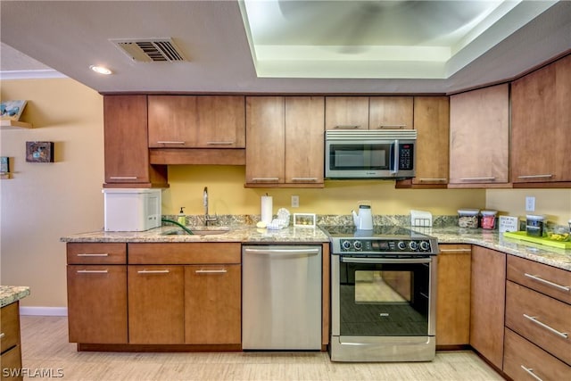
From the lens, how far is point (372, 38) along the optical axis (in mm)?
2027

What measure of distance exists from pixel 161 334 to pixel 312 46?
2612mm

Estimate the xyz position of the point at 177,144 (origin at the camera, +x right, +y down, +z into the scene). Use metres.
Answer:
(-0.98, -0.42, 2.38)

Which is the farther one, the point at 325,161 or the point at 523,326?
the point at 325,161

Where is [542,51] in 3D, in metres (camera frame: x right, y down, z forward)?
(1.64, -0.89, 1.67)

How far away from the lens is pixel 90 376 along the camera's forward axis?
1.88m

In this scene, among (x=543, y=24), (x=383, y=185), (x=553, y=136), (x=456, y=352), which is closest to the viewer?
(x=543, y=24)

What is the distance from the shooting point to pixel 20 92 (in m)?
2.72

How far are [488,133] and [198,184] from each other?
2.72m

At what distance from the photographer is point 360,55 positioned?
2.15 m

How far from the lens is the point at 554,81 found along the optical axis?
1777 millimetres

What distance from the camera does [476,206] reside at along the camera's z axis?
107 inches

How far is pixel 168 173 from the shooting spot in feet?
8.95

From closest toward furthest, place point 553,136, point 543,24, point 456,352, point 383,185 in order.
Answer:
point 543,24 < point 553,136 < point 456,352 < point 383,185

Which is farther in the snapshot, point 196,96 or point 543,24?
point 196,96

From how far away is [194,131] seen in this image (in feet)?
7.83

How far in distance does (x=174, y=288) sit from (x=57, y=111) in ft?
7.46

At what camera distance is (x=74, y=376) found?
73.5 inches

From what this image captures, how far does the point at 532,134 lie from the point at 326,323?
212 centimetres

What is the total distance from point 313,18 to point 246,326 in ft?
7.57

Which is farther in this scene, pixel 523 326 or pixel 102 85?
pixel 102 85

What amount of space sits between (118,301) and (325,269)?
1648 millimetres

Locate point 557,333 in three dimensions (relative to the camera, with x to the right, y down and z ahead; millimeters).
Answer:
(1490, 783, 1432)
